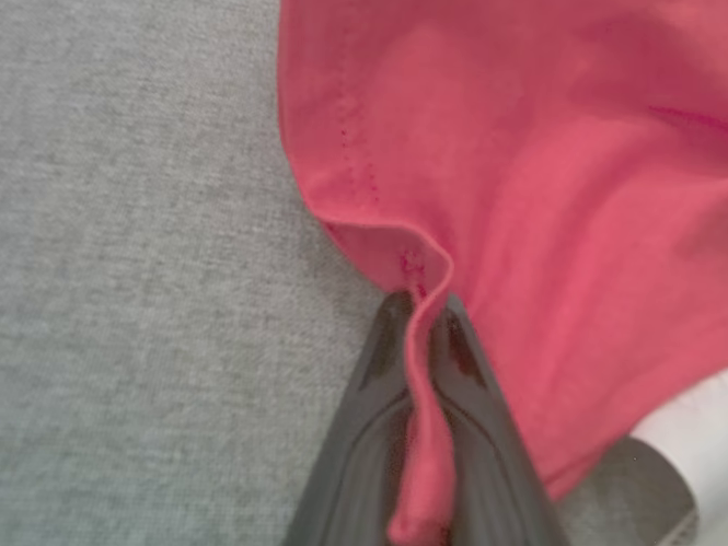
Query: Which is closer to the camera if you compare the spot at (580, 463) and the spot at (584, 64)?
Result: the spot at (580, 463)
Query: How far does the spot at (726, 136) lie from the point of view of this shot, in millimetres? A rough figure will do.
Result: 132 mm
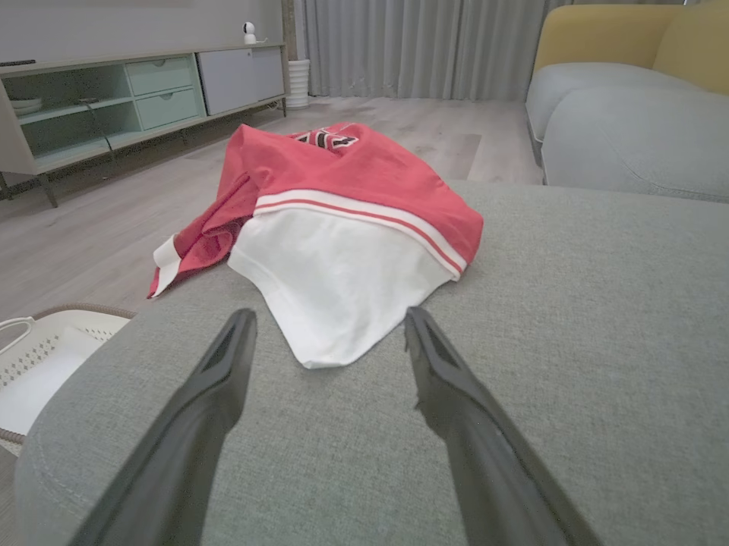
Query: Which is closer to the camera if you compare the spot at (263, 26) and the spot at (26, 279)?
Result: the spot at (26, 279)
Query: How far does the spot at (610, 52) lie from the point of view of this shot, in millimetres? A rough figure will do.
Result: 2302 mm
